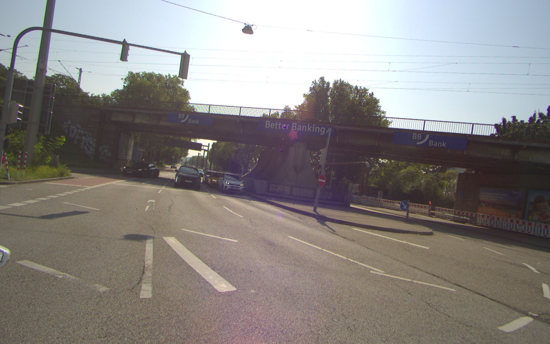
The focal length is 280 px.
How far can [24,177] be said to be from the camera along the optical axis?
478 inches

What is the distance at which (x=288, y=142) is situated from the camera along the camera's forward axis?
2909 cm

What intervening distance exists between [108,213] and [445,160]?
2644cm

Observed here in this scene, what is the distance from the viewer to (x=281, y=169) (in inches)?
959

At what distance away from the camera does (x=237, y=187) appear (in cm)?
2113

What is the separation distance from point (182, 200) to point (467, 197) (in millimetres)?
27092

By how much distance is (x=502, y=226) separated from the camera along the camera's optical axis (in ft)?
75.8

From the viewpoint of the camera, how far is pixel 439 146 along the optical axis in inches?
823

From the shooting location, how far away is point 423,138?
69.7 feet

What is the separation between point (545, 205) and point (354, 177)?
30.1 m

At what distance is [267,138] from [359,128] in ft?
30.1

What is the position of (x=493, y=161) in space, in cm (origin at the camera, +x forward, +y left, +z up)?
(2246, -1724, 141)

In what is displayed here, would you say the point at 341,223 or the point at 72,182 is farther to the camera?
the point at 72,182

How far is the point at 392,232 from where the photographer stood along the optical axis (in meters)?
11.7

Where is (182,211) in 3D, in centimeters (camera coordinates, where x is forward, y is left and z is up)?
(1011, 335, -108)

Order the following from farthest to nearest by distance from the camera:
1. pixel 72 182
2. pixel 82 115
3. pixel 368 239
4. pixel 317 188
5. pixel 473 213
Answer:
pixel 82 115, pixel 473 213, pixel 317 188, pixel 72 182, pixel 368 239

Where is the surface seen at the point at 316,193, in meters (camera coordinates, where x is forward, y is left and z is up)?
(21.20, -3.05, -0.98)

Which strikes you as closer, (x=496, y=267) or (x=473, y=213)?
(x=496, y=267)

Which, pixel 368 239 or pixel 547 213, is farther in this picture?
pixel 547 213

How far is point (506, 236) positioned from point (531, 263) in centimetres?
1247

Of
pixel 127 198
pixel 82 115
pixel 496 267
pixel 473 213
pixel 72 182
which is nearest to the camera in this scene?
pixel 496 267

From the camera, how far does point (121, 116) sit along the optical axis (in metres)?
31.0

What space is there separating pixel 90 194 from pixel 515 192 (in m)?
30.0
